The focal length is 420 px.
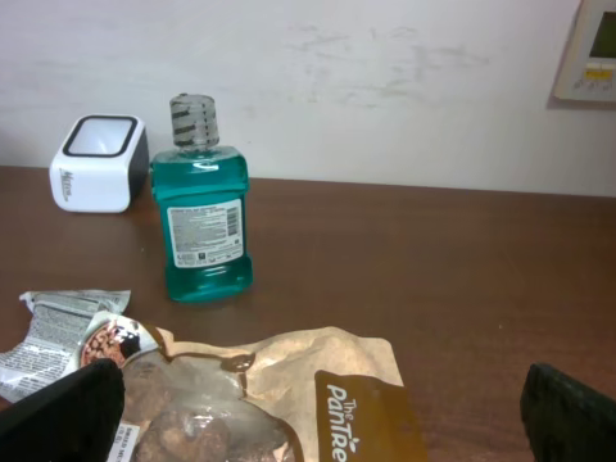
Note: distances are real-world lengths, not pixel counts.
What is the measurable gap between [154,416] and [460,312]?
0.268 m

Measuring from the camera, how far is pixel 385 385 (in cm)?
27.3

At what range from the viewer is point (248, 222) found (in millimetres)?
511

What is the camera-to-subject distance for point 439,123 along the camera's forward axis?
59.3cm

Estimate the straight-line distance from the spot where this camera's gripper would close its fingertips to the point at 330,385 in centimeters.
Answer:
17.5

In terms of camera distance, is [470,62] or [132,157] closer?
[132,157]

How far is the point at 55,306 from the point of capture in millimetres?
308

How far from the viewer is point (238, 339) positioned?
340 mm

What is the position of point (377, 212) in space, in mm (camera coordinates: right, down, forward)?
(93, -25, 551)

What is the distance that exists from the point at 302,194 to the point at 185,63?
0.768 feet

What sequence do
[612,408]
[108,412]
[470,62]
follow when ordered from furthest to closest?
1. [470,62]
2. [108,412]
3. [612,408]

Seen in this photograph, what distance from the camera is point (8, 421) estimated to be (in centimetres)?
6.6

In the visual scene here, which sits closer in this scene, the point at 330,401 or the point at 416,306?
the point at 330,401

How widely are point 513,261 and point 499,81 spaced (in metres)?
0.263

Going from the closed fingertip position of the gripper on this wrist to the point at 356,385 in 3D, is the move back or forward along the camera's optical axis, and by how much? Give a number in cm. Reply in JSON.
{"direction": "forward", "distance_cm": 16.8}

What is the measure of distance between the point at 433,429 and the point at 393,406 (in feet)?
0.132

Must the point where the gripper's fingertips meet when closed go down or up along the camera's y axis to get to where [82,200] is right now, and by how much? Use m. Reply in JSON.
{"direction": "up", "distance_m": 0.071}

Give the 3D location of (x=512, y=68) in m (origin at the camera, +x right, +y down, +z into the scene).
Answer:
(0.279, -0.221, 0.554)

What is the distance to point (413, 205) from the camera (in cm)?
57.2

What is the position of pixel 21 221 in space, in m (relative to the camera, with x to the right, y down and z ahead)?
(-0.333, -0.011, 0.491)

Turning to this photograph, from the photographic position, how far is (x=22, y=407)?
0.230ft

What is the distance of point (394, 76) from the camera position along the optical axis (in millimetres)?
562

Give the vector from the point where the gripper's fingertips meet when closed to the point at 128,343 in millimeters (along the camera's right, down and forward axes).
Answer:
(-123, 41, 190)

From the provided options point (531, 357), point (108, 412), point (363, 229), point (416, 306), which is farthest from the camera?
point (363, 229)

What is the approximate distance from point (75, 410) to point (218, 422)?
0.179 m

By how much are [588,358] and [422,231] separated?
0.224 metres

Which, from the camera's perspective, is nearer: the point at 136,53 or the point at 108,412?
the point at 108,412
